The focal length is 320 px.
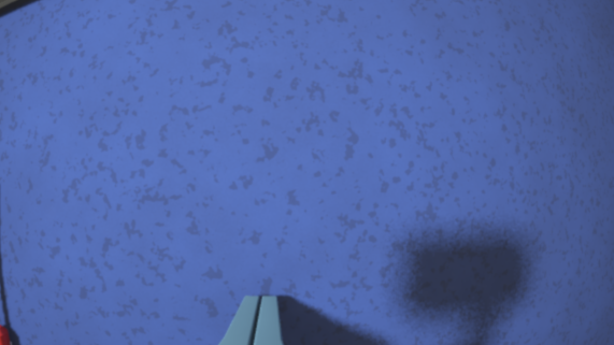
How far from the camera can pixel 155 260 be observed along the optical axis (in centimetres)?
10.9

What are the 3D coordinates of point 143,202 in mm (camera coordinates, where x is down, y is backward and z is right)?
(11, -110, -62)

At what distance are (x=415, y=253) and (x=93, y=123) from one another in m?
0.15

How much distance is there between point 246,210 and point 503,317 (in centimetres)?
14.6

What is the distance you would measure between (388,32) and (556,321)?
20.4 centimetres

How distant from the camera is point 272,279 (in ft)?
0.38

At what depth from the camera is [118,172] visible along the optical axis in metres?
0.11

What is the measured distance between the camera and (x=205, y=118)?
0.12 meters

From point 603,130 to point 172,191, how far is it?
28.3cm

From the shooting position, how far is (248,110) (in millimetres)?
119

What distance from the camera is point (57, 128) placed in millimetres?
104

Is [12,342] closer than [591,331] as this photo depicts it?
Yes

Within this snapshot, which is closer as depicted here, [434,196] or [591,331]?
[434,196]

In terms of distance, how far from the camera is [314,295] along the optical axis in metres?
0.12

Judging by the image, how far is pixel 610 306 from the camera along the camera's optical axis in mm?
161

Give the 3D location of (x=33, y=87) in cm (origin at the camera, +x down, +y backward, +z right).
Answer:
(-3.9, -10.2, -12.3)

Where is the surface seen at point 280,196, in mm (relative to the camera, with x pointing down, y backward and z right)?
(9, -120, -10)

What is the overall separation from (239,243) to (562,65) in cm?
22.7

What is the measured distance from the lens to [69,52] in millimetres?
106

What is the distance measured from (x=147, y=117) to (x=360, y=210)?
9.2 cm
